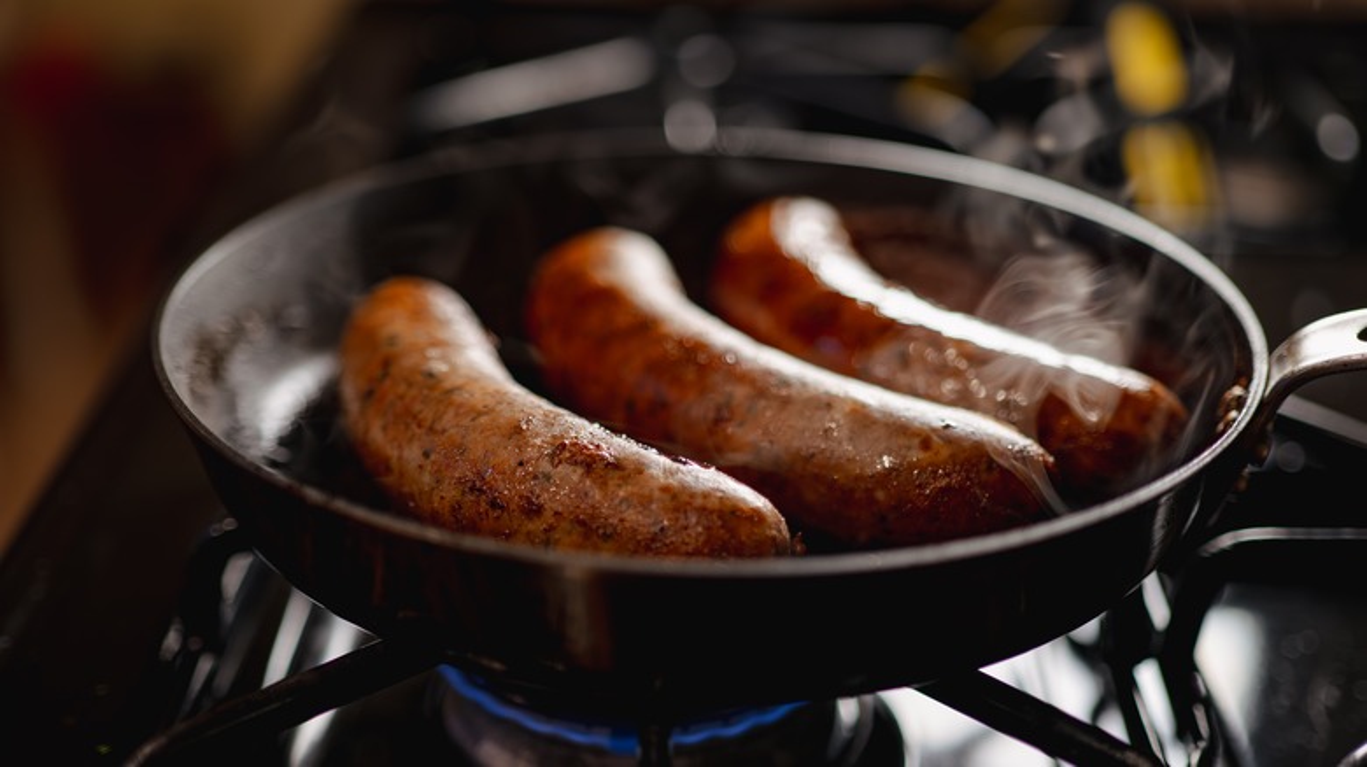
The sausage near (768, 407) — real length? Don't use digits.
twelve centimetres
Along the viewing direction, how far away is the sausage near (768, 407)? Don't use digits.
forty-two centimetres
